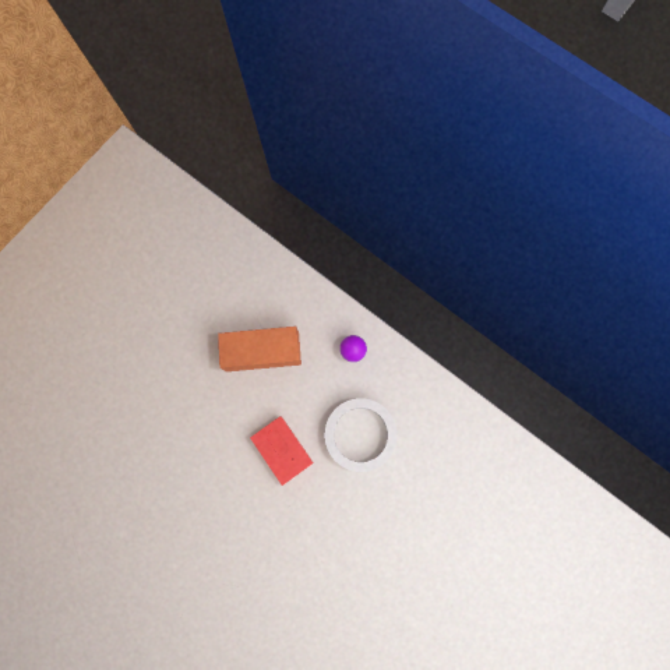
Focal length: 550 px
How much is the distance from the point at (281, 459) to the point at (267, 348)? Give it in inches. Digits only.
6.2

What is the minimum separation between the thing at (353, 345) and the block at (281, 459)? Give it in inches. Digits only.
4.8

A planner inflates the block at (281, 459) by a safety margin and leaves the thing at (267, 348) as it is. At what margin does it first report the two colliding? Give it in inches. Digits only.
2.9

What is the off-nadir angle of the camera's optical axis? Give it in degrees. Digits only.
12

